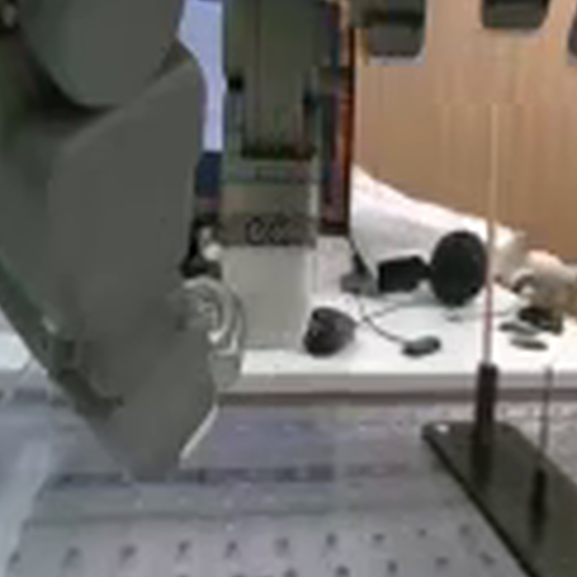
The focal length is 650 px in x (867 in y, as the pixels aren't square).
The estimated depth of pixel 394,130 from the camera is 267.2cm.
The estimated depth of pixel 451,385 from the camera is 80.5cm.
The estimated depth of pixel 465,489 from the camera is 38.0cm.
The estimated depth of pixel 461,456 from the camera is 40.8cm.
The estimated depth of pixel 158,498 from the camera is 35.9cm.
